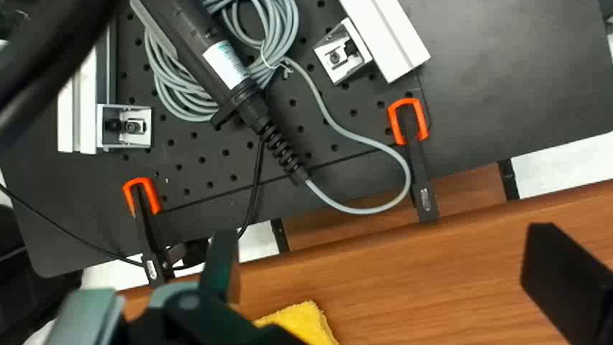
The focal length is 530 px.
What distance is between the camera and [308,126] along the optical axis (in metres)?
0.50

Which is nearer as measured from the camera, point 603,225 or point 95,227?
point 603,225

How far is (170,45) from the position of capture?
0.48m

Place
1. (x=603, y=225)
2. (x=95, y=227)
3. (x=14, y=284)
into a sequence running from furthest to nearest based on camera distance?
(x=14, y=284) > (x=95, y=227) > (x=603, y=225)

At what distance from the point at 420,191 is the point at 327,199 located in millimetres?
83

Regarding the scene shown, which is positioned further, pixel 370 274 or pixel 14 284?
pixel 14 284

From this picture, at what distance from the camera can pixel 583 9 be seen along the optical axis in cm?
45.2

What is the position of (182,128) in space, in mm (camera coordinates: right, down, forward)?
(-123, -43, 520)

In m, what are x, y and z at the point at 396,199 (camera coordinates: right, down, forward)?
(0.084, 0.025, 0.491)

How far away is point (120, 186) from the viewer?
54.2 centimetres

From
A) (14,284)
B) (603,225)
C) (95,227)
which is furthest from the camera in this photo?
(14,284)

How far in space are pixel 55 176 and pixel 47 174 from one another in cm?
1.0

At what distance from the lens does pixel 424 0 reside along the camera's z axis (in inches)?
18.59

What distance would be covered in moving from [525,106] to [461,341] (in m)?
0.21

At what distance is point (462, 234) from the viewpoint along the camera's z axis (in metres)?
0.45

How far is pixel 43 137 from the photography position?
554 mm

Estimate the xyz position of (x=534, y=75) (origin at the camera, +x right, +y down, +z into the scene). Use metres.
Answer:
(0.198, -0.084, 0.465)

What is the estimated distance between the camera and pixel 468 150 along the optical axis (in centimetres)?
48.6

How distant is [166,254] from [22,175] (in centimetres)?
18.9

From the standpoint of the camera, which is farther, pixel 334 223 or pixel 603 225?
pixel 334 223

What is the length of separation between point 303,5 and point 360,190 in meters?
0.18

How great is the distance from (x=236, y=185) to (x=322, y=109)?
11.4 cm

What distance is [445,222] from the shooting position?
460 millimetres
